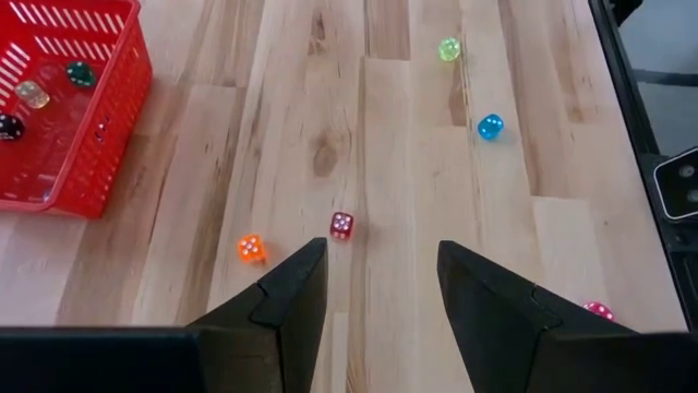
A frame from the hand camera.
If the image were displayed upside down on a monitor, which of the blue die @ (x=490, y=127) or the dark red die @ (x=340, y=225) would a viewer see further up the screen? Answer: the dark red die
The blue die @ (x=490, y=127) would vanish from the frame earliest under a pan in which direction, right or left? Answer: left
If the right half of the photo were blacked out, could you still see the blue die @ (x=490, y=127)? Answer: no
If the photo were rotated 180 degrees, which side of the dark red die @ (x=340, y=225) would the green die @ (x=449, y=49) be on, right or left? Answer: left
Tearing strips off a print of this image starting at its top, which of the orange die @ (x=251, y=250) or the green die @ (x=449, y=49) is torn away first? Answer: the green die
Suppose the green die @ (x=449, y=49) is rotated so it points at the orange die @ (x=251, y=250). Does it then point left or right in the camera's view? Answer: left
